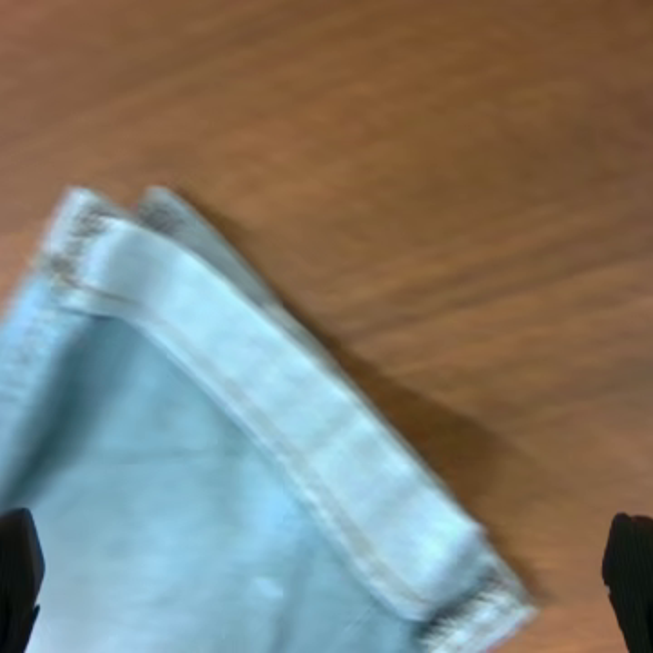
Q: Q: lateral offset of the denim located at (149, 414) from the end effector's fingertips. In cm, please. Number only. Positive means left.
A: 7.3
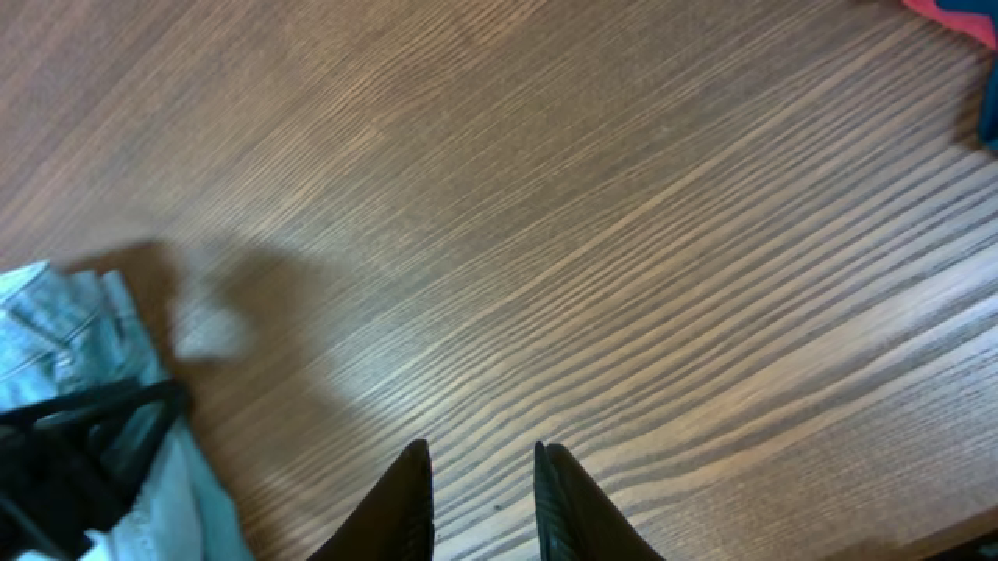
Q: Q: lateral offset of the denim located at (74, 337) from the end effector's fingertips. In cm, please. Number only. Count left as positive.
A: 28.6
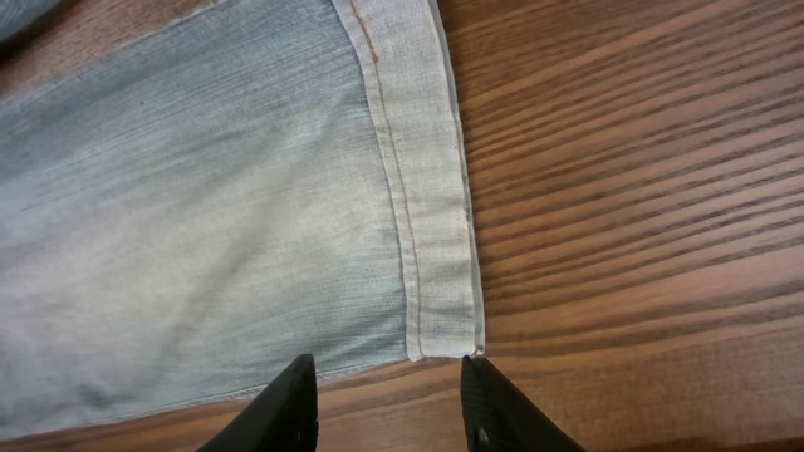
Q: Q: lateral offset of the denim located at (235, 212) from the end effector's fingertips. In cm, please. Number only. Positive means left.
A: 8.2
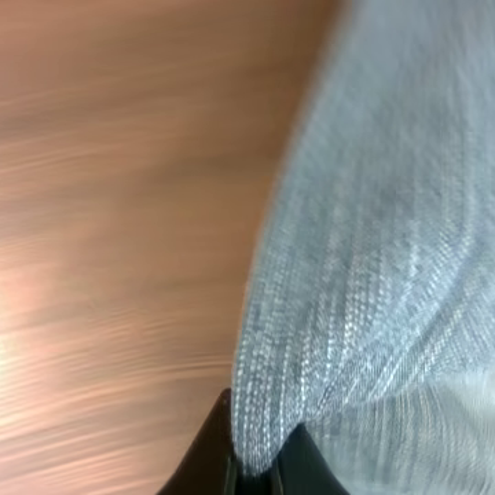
Q: Q: lateral offset of the denim located at (473, 336) from the end effector's fingertips. In cm, please. Number only. Positive means left.
A: -11.3
